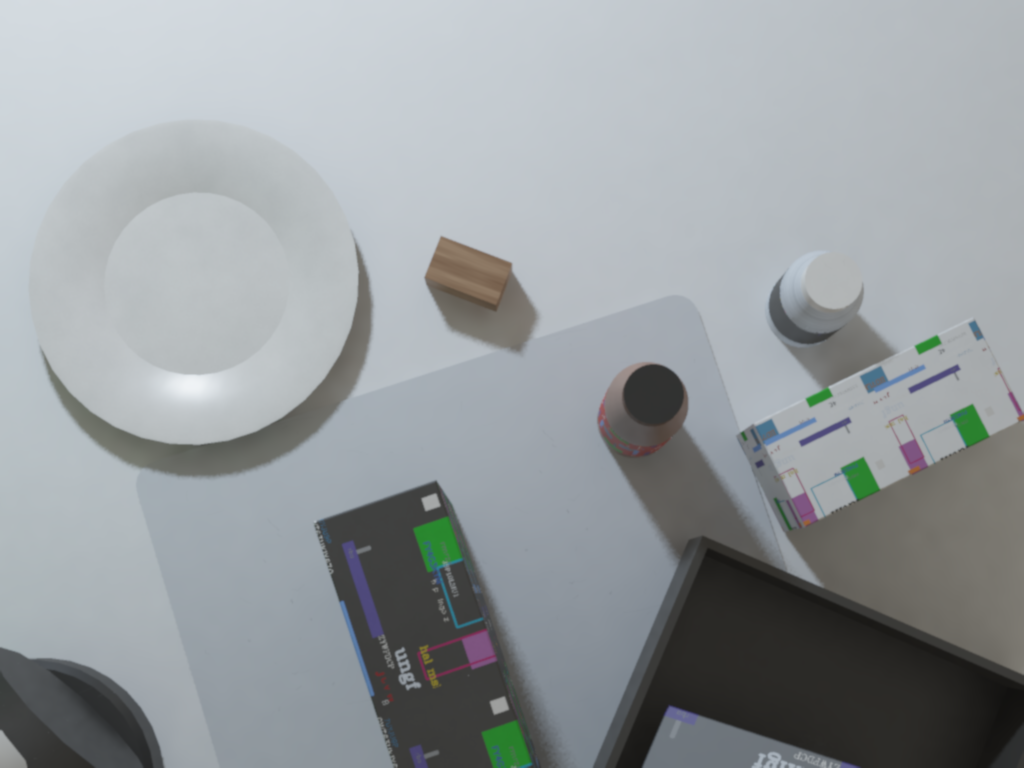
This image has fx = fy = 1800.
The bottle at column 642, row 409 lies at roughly 88.6 centimetres from the camera.
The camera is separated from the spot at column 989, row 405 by 94.8 centimetres.
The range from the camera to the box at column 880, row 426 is 94.7 centimetres.
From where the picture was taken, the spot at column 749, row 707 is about 100.3 centimetres away.
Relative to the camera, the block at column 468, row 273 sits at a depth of 101.0 centimetres.
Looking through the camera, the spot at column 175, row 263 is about 103.1 centimetres away.
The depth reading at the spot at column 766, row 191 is 104.2 centimetres.
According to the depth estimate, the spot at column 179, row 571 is 101.5 centimetres from the camera.
